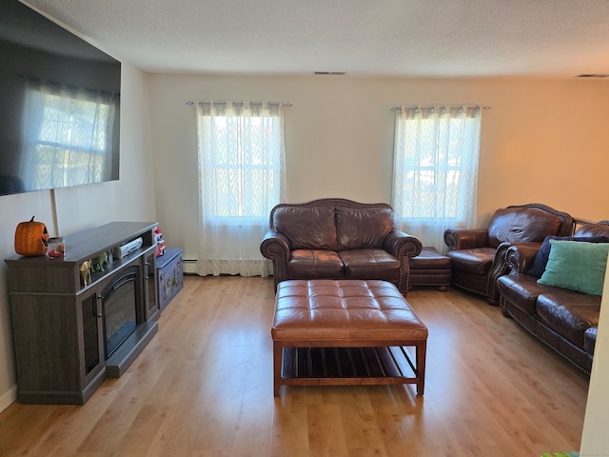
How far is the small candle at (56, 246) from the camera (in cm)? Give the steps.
Edge pixels: (55, 236), (55, 258)
Real size: about 12.3 cm
Size in pixels = 258 - 236 = 22 px
Focal length: about 410 px
Depth = focal length * real size / size in pixels = 410 * 12.3 / 22 = 229.2 cm
